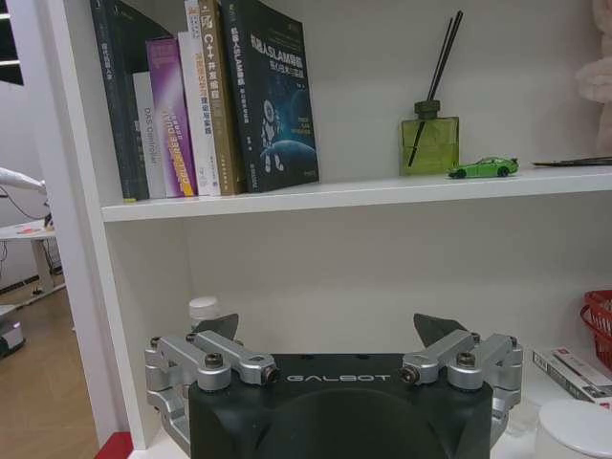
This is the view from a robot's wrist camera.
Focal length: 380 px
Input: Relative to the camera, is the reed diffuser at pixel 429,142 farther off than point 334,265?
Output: No.
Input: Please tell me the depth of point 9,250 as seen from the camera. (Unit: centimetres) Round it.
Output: The depth is 382 cm.
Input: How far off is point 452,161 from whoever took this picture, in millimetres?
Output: Point 452,161 sits about 606 mm away.
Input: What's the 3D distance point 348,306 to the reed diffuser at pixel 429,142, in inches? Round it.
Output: They're about 13 in apart.
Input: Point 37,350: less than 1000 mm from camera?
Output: No.
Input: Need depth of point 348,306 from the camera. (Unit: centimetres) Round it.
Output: I'd estimate 71 cm.
